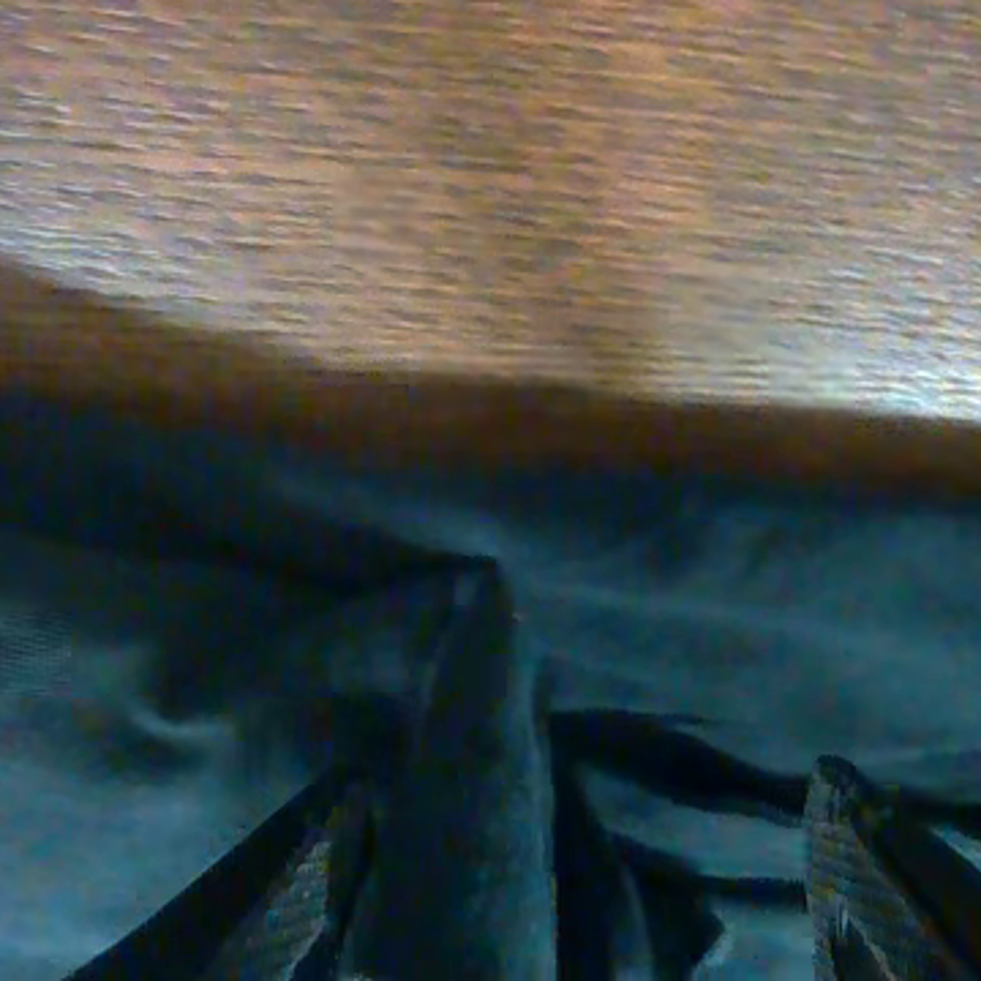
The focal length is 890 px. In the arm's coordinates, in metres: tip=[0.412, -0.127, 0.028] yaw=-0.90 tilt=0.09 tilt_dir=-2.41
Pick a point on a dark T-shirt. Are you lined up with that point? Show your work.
Dark T-shirt: pixel (540, 679)
Where the gripper would land: (591, 636)
Offset right in the picture ≈ -0.007 m
Offset up in the picture ≈ -0.007 m
Picture right, in the arm's axes = (cos(yaw), sin(yaw)) = (cos(-0.90), sin(-0.90)) = (0.622, -0.783)
Picture up, in the arm's axes = (-sin(yaw), cos(yaw)) = (0.783, 0.622)
Move = offset right · picture right + offset up · picture up = -0.007 · (0.622, -0.783) + (-0.007) · (0.783, 0.622) = (-0.010, 0.001) m
Target = tip + move = (0.412, -0.127) + (-0.010, 0.001) = (0.402, -0.126) m
Distance to move = √((-0.010)² + 0.001²) = 0.010 m
Lined up (within 0.02 m)? 0.010 < 0.02, so yes
